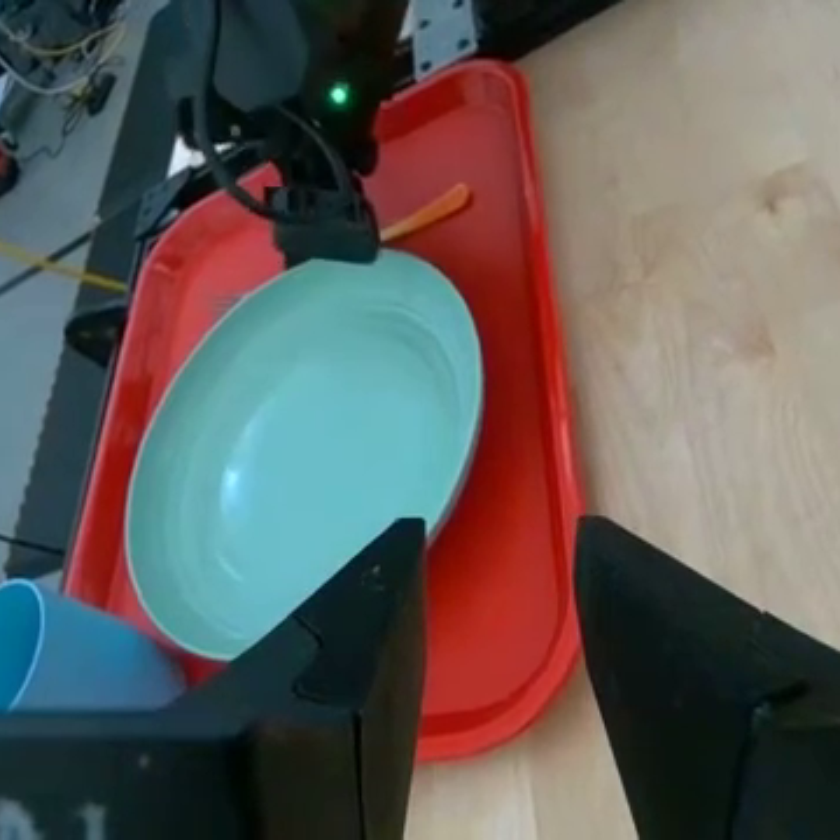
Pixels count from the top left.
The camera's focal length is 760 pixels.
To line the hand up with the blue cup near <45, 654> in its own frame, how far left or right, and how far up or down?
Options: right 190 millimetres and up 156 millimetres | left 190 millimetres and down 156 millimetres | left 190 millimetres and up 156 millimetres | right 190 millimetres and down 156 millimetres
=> left 190 millimetres and down 156 millimetres
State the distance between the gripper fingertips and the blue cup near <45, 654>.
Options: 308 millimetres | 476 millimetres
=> 308 millimetres
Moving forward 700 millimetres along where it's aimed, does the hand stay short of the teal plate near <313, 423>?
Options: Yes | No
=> No
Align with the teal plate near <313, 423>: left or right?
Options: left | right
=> left
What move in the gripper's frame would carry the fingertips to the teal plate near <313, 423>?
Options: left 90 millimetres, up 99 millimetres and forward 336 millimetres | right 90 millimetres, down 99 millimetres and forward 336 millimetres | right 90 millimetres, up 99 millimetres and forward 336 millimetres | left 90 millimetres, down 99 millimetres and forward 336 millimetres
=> left 90 millimetres, down 99 millimetres and forward 336 millimetres
